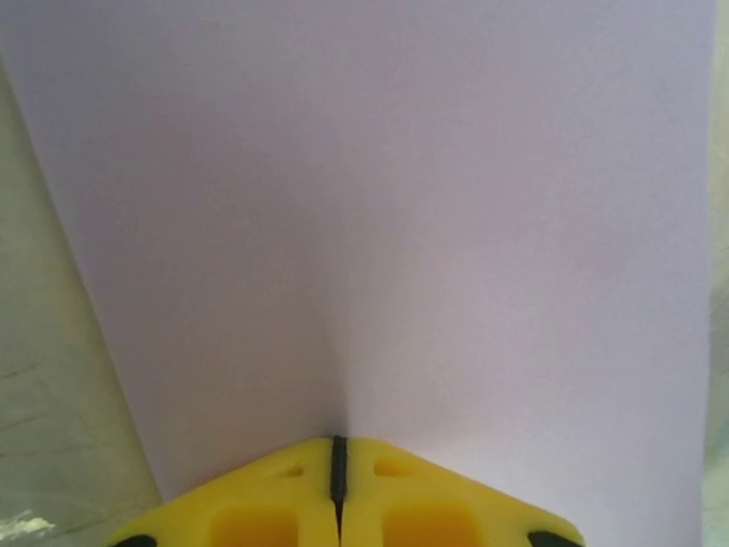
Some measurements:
Quick one: depth of pixel (426, 150)? [centimetres]
7.7 cm
Which is closer: pixel (594, 412), pixel (533, 335)?
Pixel (533, 335)
Give the depth of pixel (351, 60) relative to the camera. [centimetres]
6.6 cm
Could you estimate how far pixel (239, 465) is from the camera? [centimetres]
8.4 cm
What is the distance between the camera and pixel (544, 63)? [centimetres]
8.1 cm
Kindly provide the distance between pixel (239, 465) and pixel (533, 335). [centimetres]
5.6 cm
What's the distance from my viewpoint to pixel (278, 495)? [centimetres]
7.2 cm
How much is the distance from pixel (351, 60) to pixel (594, 412)? [centimetres]
10.2 cm
